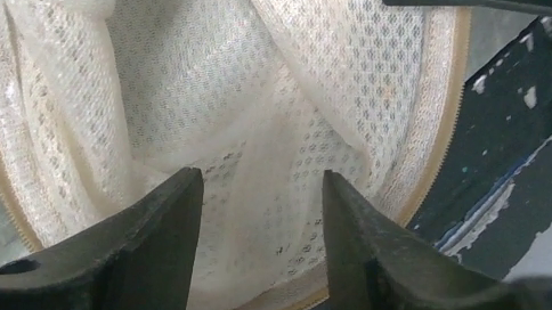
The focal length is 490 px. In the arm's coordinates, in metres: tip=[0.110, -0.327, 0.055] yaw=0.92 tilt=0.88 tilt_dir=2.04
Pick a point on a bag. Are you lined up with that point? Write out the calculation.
Bag: at (184, 39)
Where the gripper would land if it went straight down: (211, 155)
Error right in the picture ≈ -0.010 m
Error up in the picture ≈ 0.044 m
Picture right, in the arm's axes = (cos(yaw), sin(yaw)) = (cos(0.92), sin(0.92)) = (0.606, 0.796)
Picture up, in the arm's axes = (-sin(yaw), cos(yaw)) = (-0.796, 0.606)
Move = error right × picture right + error up × picture up = -0.010 × (0.606, 0.796) + 0.044 × (-0.796, 0.606) = (-0.041, 0.019) m
Goal = tip + move = (0.110, -0.327) + (-0.041, 0.019) = (0.069, -0.308) m
Length of the move = √((-0.041)² + 0.019²) = 0.045 m
Lined up (within 0.02 m)? 0.045 ≥ 0.02, so no
